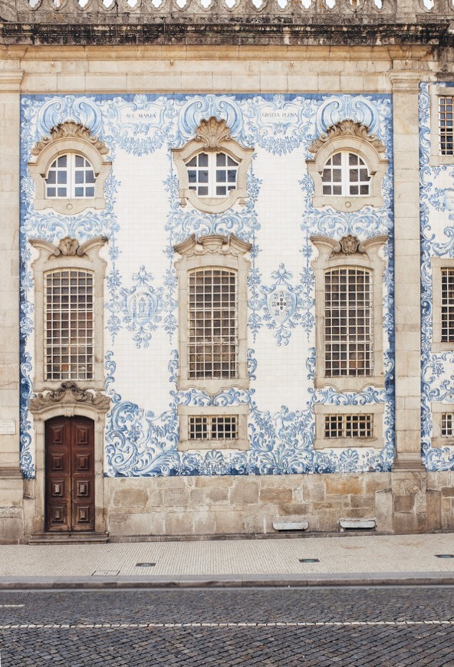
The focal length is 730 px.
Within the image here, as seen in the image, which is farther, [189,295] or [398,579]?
[189,295]

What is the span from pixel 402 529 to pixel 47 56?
12090 mm

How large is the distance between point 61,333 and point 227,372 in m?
3.49

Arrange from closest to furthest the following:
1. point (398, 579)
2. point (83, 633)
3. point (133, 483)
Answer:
point (83, 633)
point (398, 579)
point (133, 483)

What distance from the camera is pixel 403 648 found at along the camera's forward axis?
8.41 m

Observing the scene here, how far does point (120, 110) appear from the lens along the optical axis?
15180 millimetres

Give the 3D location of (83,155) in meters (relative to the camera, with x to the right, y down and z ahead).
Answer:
(-2.97, -3.70, 15.24)

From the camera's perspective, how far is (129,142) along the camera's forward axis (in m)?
15.2

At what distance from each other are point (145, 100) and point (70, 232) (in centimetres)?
314

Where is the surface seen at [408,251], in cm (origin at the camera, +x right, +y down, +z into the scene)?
(376, -171, 1524)

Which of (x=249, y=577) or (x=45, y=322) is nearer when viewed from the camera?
(x=249, y=577)

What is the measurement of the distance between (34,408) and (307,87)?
28.4 ft

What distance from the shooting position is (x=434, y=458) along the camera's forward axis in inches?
599

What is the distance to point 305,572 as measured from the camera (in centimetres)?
1210

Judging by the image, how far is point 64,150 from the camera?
1520cm

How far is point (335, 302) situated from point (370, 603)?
6.66 meters

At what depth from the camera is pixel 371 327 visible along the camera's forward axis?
15.3 m

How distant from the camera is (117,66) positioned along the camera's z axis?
15.2 meters

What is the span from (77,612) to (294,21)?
11911 mm

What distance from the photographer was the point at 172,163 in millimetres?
15203

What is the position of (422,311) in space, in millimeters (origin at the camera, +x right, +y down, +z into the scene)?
(4082, -455, 15305)

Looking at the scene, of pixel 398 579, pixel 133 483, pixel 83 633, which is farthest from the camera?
pixel 133 483

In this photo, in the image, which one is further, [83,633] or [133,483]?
[133,483]
